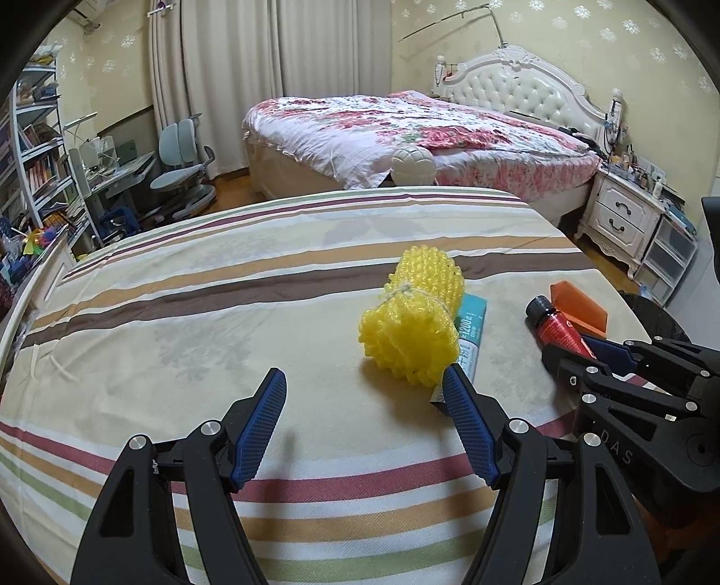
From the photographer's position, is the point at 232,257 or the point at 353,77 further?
the point at 353,77

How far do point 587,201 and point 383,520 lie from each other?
6.609 ft

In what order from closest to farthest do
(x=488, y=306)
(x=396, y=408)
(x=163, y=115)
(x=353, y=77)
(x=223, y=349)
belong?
(x=396, y=408) → (x=223, y=349) → (x=488, y=306) → (x=163, y=115) → (x=353, y=77)

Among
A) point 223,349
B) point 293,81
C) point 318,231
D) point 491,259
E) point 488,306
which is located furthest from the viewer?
point 293,81

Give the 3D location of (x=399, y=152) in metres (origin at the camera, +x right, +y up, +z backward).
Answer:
(0.069, 0.291, -0.474)

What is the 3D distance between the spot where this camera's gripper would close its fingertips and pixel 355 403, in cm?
1.9

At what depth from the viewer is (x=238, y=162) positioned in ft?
7.358

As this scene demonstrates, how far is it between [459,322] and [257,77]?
281.0 cm

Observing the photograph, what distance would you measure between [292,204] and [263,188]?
1.748 m

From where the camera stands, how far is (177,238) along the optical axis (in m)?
0.277

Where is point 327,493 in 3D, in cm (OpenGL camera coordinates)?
(-1.6, -8.6, -10.2)

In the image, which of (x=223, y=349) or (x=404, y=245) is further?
(x=404, y=245)

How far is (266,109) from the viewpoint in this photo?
4.286 feet

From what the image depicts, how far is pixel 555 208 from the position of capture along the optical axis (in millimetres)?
1058

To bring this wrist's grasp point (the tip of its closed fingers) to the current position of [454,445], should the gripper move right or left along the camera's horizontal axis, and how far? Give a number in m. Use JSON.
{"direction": "right", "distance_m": 0.044}

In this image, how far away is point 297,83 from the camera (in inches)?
77.88

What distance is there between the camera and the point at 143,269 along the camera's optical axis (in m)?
0.234

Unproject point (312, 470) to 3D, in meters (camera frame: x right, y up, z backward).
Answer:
(-0.024, -0.078, -0.110)

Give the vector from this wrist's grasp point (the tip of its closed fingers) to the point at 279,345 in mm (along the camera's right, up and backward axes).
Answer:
(-52, 9, -33)

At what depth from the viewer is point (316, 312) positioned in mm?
183

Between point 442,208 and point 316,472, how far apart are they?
28.6 centimetres

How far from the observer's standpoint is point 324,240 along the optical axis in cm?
24.8

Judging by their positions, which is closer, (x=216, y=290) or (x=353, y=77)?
(x=216, y=290)

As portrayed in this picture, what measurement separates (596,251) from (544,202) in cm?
90.1

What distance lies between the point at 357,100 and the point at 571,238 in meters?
1.840

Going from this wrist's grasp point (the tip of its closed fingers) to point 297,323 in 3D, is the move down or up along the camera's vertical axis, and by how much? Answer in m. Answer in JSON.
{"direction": "up", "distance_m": 0.022}

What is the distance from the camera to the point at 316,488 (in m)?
0.104
